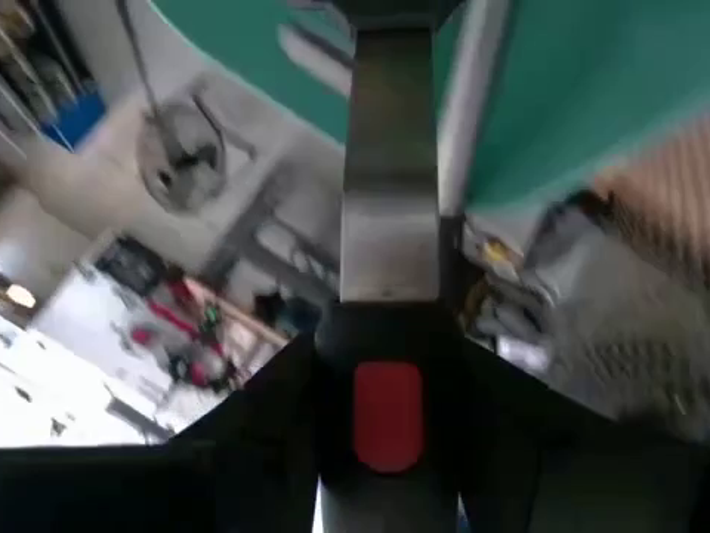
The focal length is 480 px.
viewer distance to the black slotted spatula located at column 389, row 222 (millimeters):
95
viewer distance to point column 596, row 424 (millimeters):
64
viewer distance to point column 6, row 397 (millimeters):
3781
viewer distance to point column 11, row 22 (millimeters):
2392
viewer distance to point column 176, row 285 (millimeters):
4431
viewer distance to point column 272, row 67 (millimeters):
201
